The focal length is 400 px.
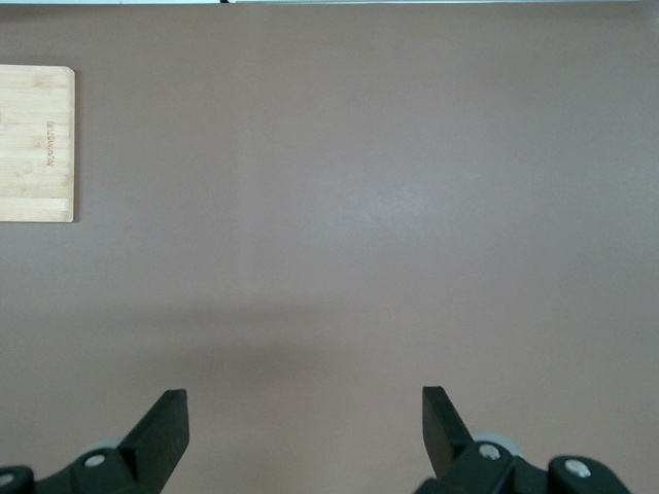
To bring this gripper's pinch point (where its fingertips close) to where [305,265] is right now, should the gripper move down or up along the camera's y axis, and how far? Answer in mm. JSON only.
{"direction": "up", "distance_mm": 34}

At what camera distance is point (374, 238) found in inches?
25.04

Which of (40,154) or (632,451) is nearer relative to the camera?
(40,154)

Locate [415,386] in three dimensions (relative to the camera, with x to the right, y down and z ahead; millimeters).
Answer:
(134, 222, 640)

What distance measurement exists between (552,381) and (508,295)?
159 millimetres

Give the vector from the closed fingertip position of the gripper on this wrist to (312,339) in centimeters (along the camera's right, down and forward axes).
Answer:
(-2.0, 8.5, 47.2)

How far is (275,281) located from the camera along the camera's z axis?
63.4 centimetres

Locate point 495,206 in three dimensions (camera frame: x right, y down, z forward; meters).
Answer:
(0.263, -0.068, 0.639)

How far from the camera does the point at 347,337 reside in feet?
2.090

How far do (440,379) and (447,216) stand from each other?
0.262 m

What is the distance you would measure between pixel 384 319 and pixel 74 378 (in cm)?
50.3

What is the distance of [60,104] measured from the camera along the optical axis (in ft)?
1.995

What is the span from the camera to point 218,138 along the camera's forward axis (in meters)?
0.629

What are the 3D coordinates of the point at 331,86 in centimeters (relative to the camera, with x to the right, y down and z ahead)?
(-0.2, -25.7, 63.2)

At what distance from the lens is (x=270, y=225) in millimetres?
633

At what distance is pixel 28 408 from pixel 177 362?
0.248 meters

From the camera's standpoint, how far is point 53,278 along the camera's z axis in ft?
2.056

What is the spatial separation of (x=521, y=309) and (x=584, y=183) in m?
0.228

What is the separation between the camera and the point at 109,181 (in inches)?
24.67

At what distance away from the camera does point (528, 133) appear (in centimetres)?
63.8

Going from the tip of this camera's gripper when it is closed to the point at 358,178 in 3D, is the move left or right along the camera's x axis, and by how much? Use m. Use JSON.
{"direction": "right", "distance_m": 0.053}

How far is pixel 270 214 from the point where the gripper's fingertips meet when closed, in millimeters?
490

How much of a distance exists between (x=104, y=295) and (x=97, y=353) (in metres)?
0.093
